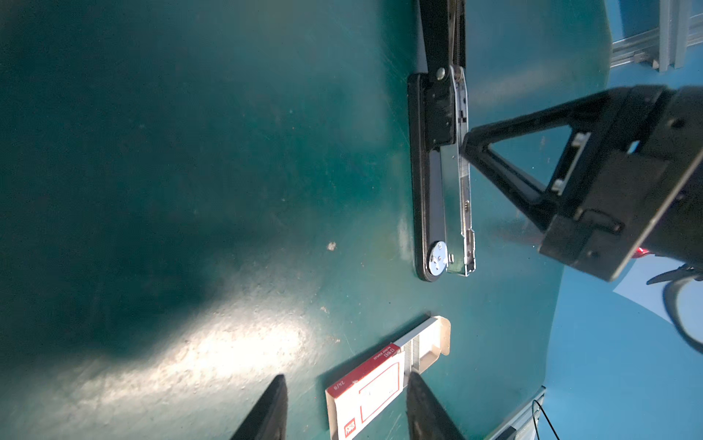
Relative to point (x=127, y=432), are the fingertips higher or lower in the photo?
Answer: Higher
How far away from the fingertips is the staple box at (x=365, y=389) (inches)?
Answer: 3.8in
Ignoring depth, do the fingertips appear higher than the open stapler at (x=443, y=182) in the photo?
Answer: No
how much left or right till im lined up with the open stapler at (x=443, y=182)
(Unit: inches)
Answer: 2.9in right
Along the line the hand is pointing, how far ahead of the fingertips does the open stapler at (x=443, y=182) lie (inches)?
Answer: 4.6in
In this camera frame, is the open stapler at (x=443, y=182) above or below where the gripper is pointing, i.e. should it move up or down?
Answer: Up
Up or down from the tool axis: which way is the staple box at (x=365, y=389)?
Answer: Down
